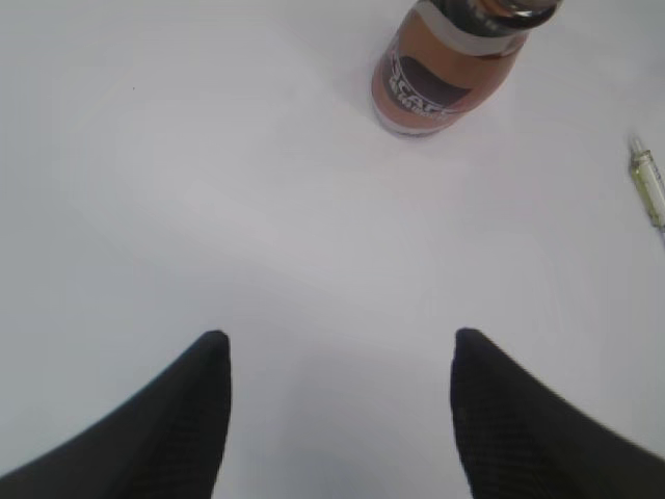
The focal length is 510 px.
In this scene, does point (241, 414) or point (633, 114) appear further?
point (633, 114)

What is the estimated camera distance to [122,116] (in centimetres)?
28.9

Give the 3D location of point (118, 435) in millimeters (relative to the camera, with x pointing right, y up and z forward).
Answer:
(-32, -30, 76)

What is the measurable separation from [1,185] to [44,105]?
0.049 m

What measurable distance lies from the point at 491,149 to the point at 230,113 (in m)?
0.162

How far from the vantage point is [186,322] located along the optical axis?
28.7cm

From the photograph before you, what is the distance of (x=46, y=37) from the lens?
0.286 meters

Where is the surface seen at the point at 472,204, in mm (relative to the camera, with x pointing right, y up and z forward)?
(86, 18, 317)

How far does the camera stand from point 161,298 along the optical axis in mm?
286

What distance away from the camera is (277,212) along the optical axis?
0.977 ft

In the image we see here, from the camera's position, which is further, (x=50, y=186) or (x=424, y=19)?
(x=50, y=186)

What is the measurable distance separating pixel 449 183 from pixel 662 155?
147 mm

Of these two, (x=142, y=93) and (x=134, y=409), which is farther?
(x=142, y=93)

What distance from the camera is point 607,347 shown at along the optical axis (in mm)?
324

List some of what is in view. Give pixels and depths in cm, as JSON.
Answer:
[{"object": "coffee bottle", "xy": [443, 68], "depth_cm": 22.3}]

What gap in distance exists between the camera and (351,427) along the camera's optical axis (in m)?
0.298

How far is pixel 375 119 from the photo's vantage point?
0.310 meters

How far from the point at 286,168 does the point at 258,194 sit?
0.074 feet
